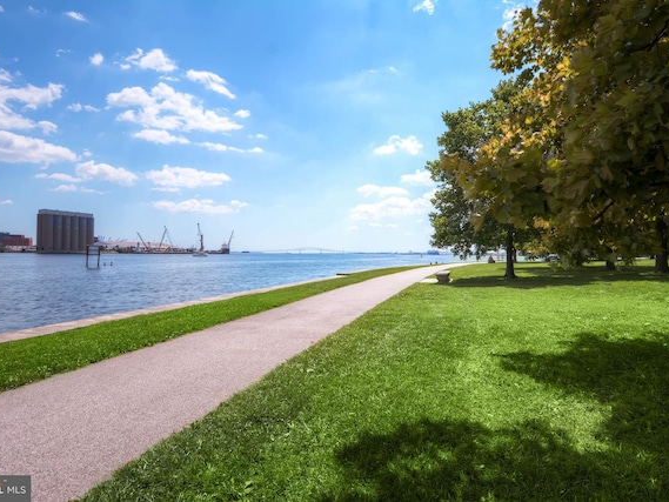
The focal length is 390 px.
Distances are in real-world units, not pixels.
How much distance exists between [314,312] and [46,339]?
7035mm

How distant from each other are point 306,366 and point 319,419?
2034 millimetres

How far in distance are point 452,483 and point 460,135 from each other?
958 inches

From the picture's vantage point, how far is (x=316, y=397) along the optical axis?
16.6 feet

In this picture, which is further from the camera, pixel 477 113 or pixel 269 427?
pixel 477 113

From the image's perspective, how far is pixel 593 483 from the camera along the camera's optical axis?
3.29 metres

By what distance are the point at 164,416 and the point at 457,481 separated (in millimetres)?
3362

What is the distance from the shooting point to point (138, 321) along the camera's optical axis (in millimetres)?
11176

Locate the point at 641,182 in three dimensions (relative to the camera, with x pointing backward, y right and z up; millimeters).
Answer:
(-3447, 2628, 584)

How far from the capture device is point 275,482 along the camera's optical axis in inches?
130

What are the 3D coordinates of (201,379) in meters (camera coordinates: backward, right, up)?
(-6.05, -2.06, -1.98)

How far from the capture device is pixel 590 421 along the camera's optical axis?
4418mm

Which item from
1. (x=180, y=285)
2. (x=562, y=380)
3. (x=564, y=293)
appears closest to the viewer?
(x=562, y=380)

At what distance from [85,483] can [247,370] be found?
3.22m

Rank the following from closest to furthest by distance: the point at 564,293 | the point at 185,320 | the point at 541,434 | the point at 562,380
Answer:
the point at 541,434, the point at 562,380, the point at 185,320, the point at 564,293

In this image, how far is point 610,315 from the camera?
10.6 m

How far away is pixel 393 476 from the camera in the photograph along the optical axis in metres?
3.37

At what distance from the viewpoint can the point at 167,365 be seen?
269 inches

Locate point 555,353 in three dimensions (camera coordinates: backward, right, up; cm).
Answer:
(-710, 392, -182)

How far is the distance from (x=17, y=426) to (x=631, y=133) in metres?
6.70

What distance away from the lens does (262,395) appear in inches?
203

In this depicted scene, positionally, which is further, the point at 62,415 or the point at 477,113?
the point at 477,113

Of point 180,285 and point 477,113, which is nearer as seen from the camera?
point 477,113
